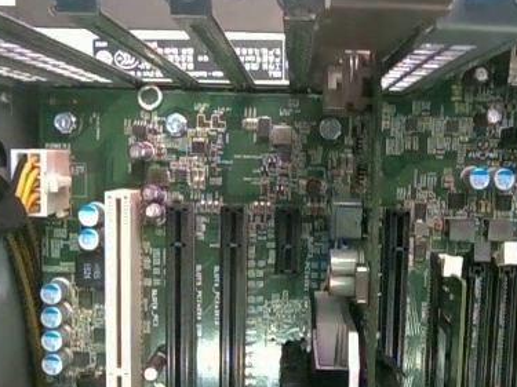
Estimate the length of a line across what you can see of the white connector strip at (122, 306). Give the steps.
Real size ≈ 1.2 cm
Edge pixels: (105, 306), (139, 306)
Size in the image = 139 - 105 = 34 px
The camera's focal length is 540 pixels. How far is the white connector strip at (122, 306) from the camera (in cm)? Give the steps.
Depth = focal length × real size / size in the image = 540 × 1.2 / 34 = 19.1 cm
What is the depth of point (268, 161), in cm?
20.7
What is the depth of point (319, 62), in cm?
14.9
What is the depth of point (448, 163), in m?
0.209
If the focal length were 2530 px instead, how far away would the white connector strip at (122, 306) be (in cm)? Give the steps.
Depth = focal length × real size / size in the image = 2530 × 1.2 / 34 = 89.3 cm
